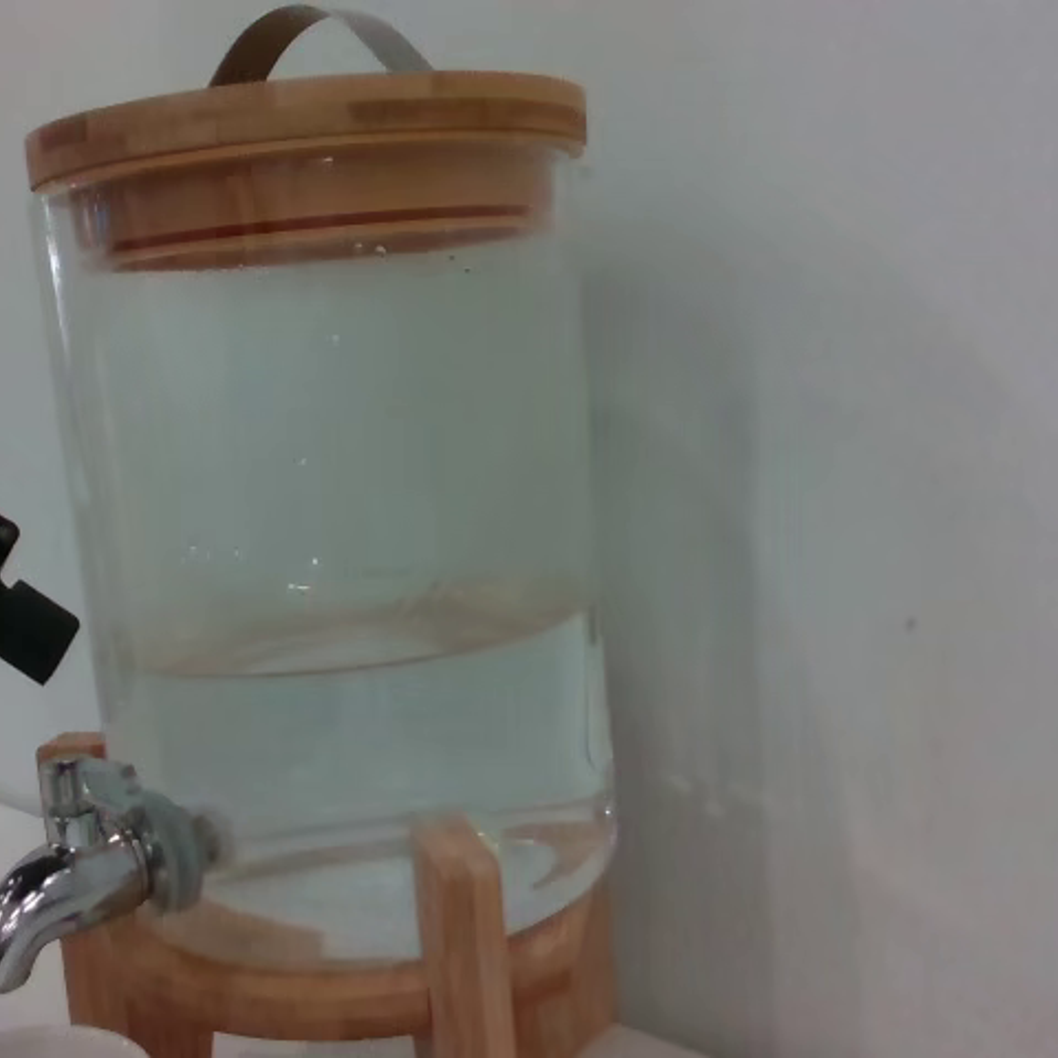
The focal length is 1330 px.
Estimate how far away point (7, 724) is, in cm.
80.1
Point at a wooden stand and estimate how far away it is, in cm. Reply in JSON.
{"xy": [488, 992], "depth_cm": 30.9}
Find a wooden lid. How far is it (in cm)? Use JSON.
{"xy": [263, 120], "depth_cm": 30.0}
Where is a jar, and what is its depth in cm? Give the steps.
Position in the image: (320, 384)
Edge pixels: (302, 79), (351, 960)
Apparent size = √((351 − 302)² + (960 − 79)²) = 882 px
Real size ≈ 21.6 cm
Depth = focal length × real size ÷ apparent size = 1330 × 21.6 ÷ 882 = 32.6 cm
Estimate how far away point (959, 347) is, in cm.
38.0
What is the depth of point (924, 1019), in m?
0.43
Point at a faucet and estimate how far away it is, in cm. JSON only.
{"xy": [120, 849], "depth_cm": 34.5}
